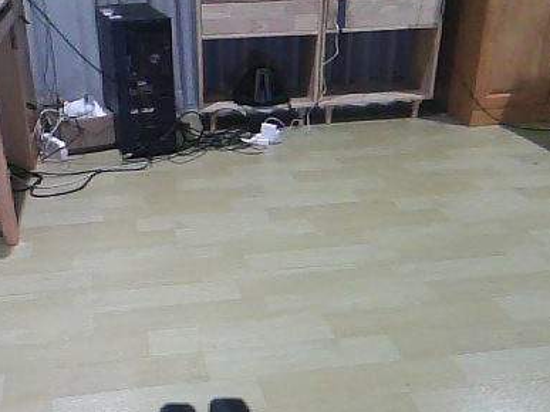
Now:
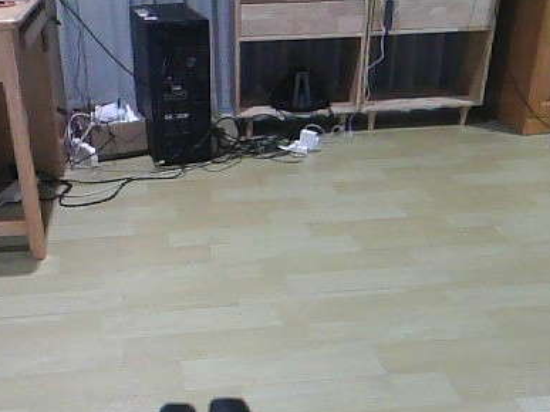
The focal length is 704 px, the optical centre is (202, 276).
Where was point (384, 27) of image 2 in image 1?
[338, 25]
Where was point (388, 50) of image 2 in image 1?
[343, 47]
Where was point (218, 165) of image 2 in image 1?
[183, 157]
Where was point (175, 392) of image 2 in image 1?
[142, 358]
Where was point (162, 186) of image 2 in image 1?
[130, 177]
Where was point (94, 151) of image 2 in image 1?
[64, 145]
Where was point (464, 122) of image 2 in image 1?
[415, 115]
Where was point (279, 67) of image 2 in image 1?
[240, 64]
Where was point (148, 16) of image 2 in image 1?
[113, 15]
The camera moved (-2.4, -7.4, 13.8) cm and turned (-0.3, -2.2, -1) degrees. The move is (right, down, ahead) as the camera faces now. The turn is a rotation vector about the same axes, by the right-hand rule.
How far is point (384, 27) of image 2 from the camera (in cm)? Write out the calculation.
Match in image 1: (338, 25)
Lens distortion: small
With the camera's turn undone = (338, 25) rotated by (0.3, 2.2, 1) degrees = (371, 21)
Shift in x = 371 - 384 = -13 px
Pixels from centre = 371 - 202 = 169 px
Depth = (focal length * move right - pixels from centre * move ahead) / shift = (704 * (-2.4) - 169 * 13.8) / (-13) = (-1689.6 - 2332.2) / (-13) = -4021.8 / (-13) = 309.4 cm
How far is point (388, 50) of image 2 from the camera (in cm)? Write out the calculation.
Match in image 1: (343, 47)
Lens distortion: small
With the camera's turn undone = (343, 47) rotated by (0.3, 2.2, 1) degrees = (376, 44)
Shift in x = 376 - 388 = -12 px
Pixels from centre = 376 - 202 = 174 px
Depth = (focal length * move right - pixels from centre * move ahead) / shift = (704 * (-2.4) - 174 * 13.8) / (-12) = (-1689.6 - 2401.2) / (-12) = -4090.8 / (-12) = 340.9 cm
